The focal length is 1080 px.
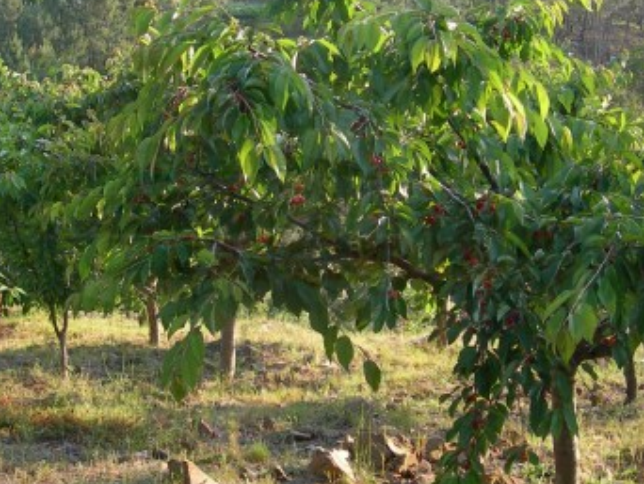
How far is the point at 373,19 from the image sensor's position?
394 centimetres

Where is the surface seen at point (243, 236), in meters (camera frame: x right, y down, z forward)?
(-0.32, -0.02, 4.46)

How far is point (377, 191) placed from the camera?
4050 mm

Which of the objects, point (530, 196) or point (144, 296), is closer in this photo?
point (530, 196)

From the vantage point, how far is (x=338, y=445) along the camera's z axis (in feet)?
26.0

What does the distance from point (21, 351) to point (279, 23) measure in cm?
733

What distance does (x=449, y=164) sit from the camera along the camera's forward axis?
481 cm

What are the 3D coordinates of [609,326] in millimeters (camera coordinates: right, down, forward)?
(1189, 350, 4656)

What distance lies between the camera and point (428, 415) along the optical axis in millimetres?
9063

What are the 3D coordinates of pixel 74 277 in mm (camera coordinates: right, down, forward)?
(-2109, 308, 9117)

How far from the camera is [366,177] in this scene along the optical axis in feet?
13.0

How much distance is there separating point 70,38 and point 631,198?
1615 inches

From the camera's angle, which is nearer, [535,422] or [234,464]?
[535,422]

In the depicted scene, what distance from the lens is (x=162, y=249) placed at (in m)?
3.83

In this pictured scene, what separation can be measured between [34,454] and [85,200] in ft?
11.9

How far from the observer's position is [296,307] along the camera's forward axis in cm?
390

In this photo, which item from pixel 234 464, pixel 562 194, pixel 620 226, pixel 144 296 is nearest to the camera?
pixel 620 226

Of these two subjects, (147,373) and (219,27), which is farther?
(147,373)

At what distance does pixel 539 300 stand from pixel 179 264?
4.43 feet

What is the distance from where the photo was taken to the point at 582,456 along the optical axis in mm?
7659

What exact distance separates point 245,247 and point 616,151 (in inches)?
76.0

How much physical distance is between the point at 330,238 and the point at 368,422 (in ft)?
14.8

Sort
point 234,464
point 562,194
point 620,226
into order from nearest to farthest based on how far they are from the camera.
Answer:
point 620,226 < point 562,194 < point 234,464
